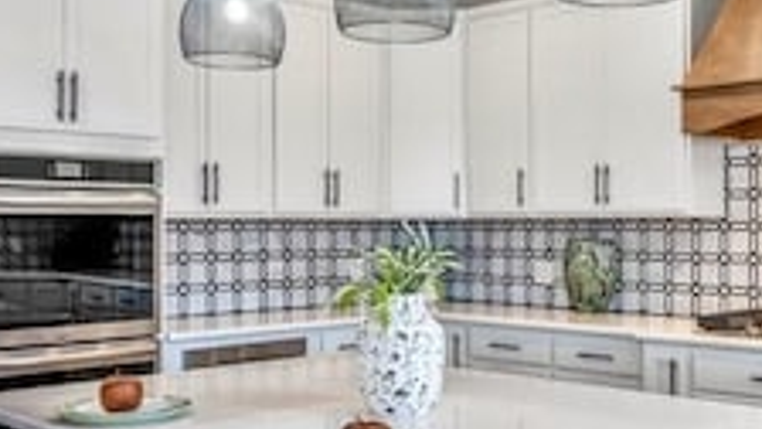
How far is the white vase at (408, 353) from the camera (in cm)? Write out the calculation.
Opposite edges: (402, 294), (402, 426)
True size ≈ 28.4 cm
Size in pixels = 426 - 294 = 132 px
Focal length ≈ 1070 px
Depth = focal length · true size / size in pixels = 1070 · 28.4 / 132 = 230.2 cm
